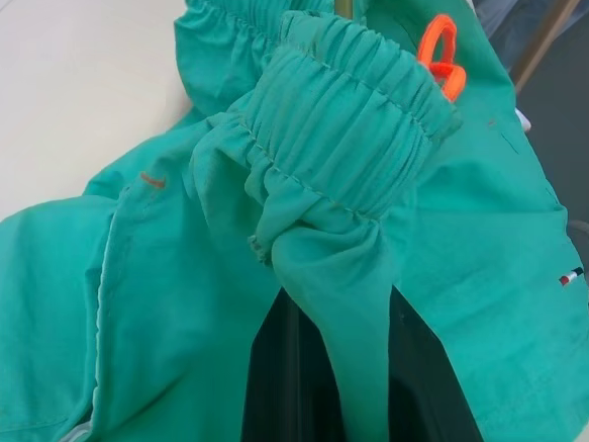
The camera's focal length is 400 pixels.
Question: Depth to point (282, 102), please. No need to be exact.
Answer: Looking through the camera, point (282, 102) is about 3 in away.

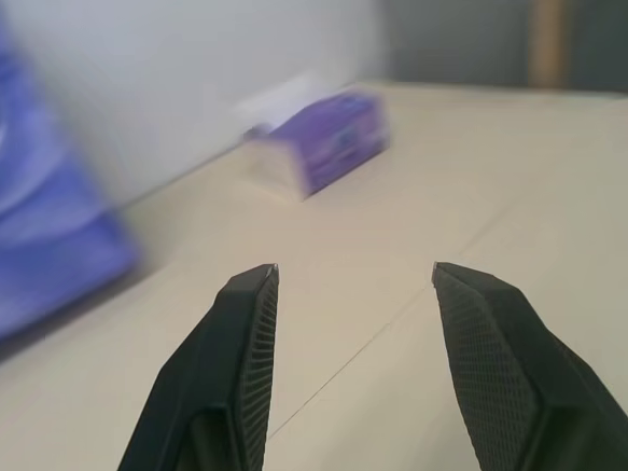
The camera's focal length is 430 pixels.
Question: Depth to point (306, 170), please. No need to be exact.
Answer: Looking through the camera, point (306, 170) is about 16 in away.

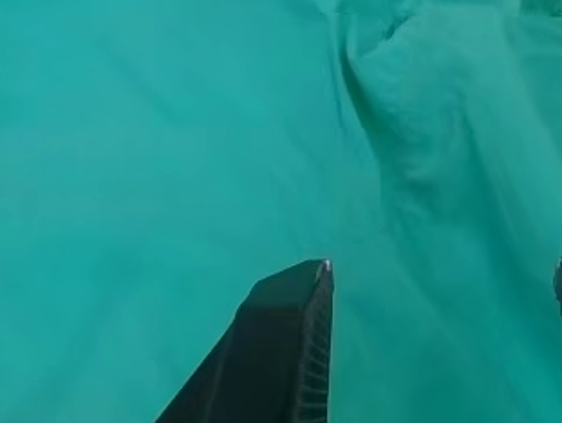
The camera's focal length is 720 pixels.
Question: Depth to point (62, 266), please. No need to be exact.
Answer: Looking through the camera, point (62, 266) is about 8 in away.

